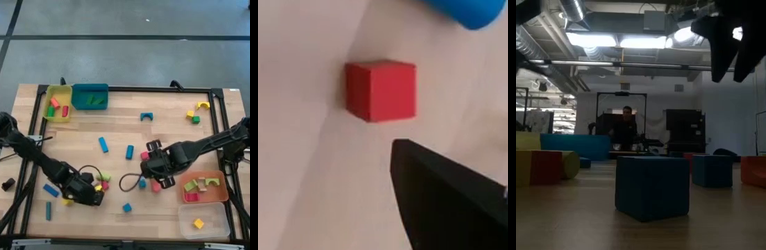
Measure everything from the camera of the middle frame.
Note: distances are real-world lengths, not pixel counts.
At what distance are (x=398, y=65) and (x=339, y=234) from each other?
4.63 inches

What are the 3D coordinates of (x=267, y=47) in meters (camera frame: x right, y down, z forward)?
(-0.065, -0.044, 0.216)

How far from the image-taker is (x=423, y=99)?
273mm

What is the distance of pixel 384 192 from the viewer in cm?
27.7

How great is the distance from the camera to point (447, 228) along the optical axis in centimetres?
8.5

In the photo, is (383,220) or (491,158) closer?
(383,220)

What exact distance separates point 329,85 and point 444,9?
0.265 feet

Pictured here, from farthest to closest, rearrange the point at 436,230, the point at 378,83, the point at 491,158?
the point at 491,158, the point at 378,83, the point at 436,230

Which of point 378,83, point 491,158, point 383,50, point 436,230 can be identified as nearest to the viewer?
point 436,230

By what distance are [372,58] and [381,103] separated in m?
0.04

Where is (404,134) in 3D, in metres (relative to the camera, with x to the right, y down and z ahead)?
(0.012, 0.006, 0.273)

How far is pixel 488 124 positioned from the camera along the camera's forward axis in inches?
11.93

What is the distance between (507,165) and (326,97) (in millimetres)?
150

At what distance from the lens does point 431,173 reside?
0.09 meters

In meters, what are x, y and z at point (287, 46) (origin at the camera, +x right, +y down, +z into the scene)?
(-0.054, -0.045, 0.222)

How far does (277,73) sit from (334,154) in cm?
6.3

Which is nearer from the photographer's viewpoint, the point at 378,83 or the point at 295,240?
the point at 378,83

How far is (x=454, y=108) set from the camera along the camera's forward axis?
28.6cm

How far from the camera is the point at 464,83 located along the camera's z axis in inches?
11.22

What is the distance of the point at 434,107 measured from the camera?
279 millimetres

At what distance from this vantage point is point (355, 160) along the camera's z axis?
260mm

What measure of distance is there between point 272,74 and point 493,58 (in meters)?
0.15

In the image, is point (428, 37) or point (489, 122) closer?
point (428, 37)
